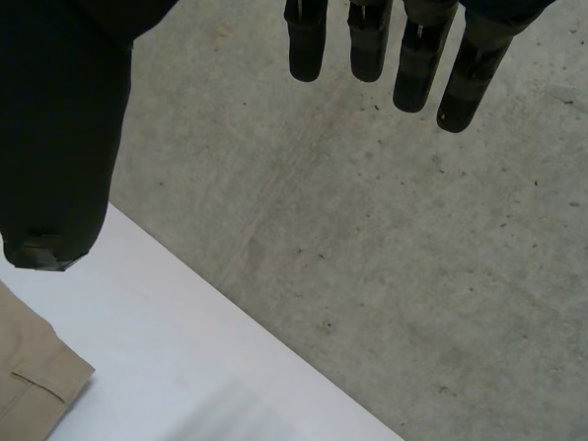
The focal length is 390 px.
Operator: depth of the spot at 258,412
(Unit: cm)
Robot: Approx. 48.1 cm.
Operator: Let me know the depth of the spot at 568,238. (Unit: cm)
Robot: Approx. 55.6 cm.
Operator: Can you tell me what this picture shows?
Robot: A black robotic hand is seen over a white surface with a piece of tan fabric at its edge, with a grey, speckled floor beyond.
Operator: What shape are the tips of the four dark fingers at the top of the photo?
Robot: The fingertips are rounded.
Operator: What is the distance between the camera and the spot at 69,304 in cm?
Robot: Approx. 45.8 cm.
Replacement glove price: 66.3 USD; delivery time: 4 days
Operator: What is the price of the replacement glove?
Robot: 66.3 USD
Operator: From where this photo was taken, how far away is the tan cloth @ 18,380 in cm?
Robot: Approx. 32.4 cm.
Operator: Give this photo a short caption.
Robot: Robot hand above a white surface and grey floor
